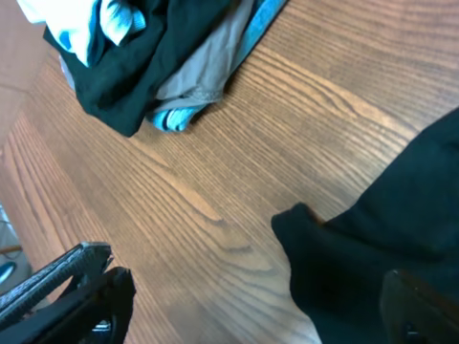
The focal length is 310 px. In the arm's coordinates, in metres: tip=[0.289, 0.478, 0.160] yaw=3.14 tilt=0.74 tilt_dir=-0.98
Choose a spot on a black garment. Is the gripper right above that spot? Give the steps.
Black garment: at (456, 220)
Spot straight below the gripper: (355, 247)
Gap right in the picture ≈ 0.069 m
Gap up in the picture ≈ 0.021 m
Picture right, in the arm's axes = (cos(yaw), sin(yaw)) = (cos(3.14), sin(3.14)) = (-1.000, 0.002)
Picture up, in the arm's axes = (-sin(yaw), cos(yaw)) = (-0.002, -1.000)
Move = gap right × picture right + gap up × picture up = 0.069 × (-1.000, 0.002) + 0.021 × (-0.002, -1.000) = (-0.069, -0.021) m
New position = tip + move = (0.289, 0.478) + (-0.069, -0.021) = (0.220, 0.457) m
Length of the move = √((-0.069)² + (-0.021)²) = 0.072 m
Lined up (within 0.02 m)? 0.072 ≥ 0.02, so no
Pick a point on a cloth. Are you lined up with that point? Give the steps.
Cloth: at (82, 22)
Spot straight below the gripper: (355, 247)
Gap right in the picture ≈ -0.188 m
Gap up in the picture ≈ 0.182 m
Picture right, in the arm's axes = (cos(yaw), sin(yaw)) = (cos(3.14), sin(3.14)) = (-1.000, 0.002)
Picture up, in the arm's axes = (-sin(yaw), cos(yaw)) = (-0.002, -1.000)
Move = gap right × picture right + gap up × picture up = -0.188 × (-1.000, 0.002) + 0.182 × (-0.002, -1.000) = (0.188, -0.182) m
New position = tip + move = (0.289, 0.478) + (0.188, -0.182) = (0.477, 0.296) m
Length of the move = √(0.188² + (-0.182)²) = 0.262 m
Lined up (within 0.02 m)? 0.262 ≥ 0.02, so no
